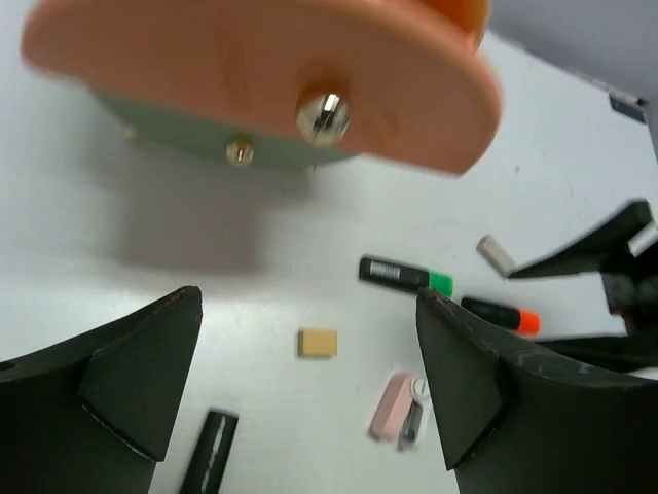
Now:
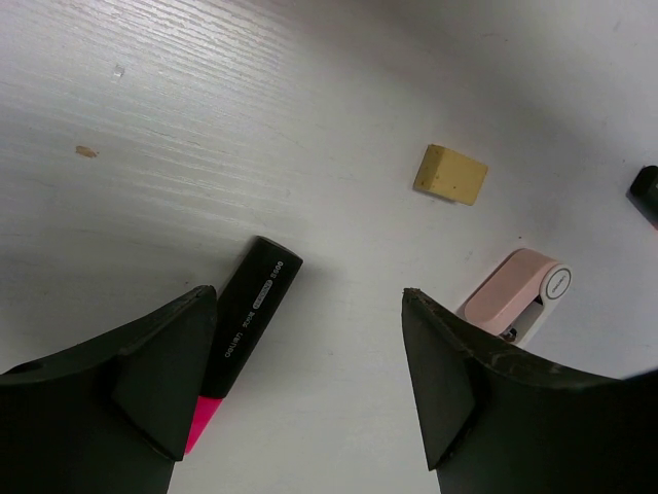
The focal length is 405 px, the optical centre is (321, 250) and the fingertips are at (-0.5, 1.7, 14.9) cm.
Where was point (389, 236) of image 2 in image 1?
[293, 389]
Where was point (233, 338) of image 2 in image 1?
[205, 475]
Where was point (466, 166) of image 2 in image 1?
[321, 334]
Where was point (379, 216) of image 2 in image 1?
[282, 378]
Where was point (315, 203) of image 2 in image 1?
[239, 382]
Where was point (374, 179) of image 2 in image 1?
[271, 358]
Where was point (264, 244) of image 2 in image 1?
[213, 413]
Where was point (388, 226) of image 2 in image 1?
[290, 383]
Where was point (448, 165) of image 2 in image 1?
[310, 337]
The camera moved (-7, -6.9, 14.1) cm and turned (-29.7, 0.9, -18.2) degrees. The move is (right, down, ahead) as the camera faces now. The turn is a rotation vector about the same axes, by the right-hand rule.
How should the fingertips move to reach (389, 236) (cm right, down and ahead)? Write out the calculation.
Same point in image 1: (293, 389)
Lens distortion: small
Without the rotation = (293, 389) rotated by (29.7, -0.9, 18.2) degrees = (280, 160)
Parallax in x = 280 − 389 = -109 px
Pixels from centre = 280 − 321 = -41 px
Depth = (focal length × move right − pixels from centre × move ahead) ÷ parallax = (405 × (-7) − (-41) × 14.1) ÷ (-109) = (-2835 − (-578.1)) ÷ (-109) = -2256.9 ÷ (-109) = 20.7 cm
Right of the camera = (x − centre x) × depth ÷ focal length = (389 − 321) × 20.7 ÷ 405 = 3.5 cm
Down from the camera = (y − centre y) × depth ÷ focal length = (236 − 250) × 20.7 ÷ 405 = -0.7 cm
From the fingertips = (right, down, depth) − fingertips = (3.5, -0.7, 20.7) − (-0.5, 1.7, 14.9) = (4.0, -2.4, 5.8) cm
Would the fingertips close on that exact spot? no
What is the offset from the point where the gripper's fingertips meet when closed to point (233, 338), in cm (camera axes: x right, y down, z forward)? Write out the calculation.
Same point in image 1: (205, 475)
Lens distortion: small
Without the rotation = (205, 475) rotated by (29.7, -0.9, 18.2) degrees = (184, 207)
Parallax in y = 207 − 338 = -131 px
Pixels from centre = 207 − 250 = -43 px
Depth = (focal length × move down − pixels from centre × move ahead) ÷ parallax = (405 × (-6.9) − (-43) × 14.1) ÷ (-131) = (-2794.5 − (-606.3)) ÷ (-131) = -2188.2 ÷ (-131) = 16.7 cm
Right of the camera = (x − centre x) × depth ÷ focal length = (233 − 321) × 16.7 ÷ 405 = -3.6 cm
Down from the camera = (y − centre y) × depth ÷ focal length = (338 − 250) × 16.7 ÷ 405 = 3.6 cm
From the fingertips = (right, down, depth) − fingertips = (-3.6, 3.6, 16.7) − (-0.5, 1.7, 14.9) = (-3.1, 1.9, 1.8) cm
Would the fingertips close on that exact spot? no
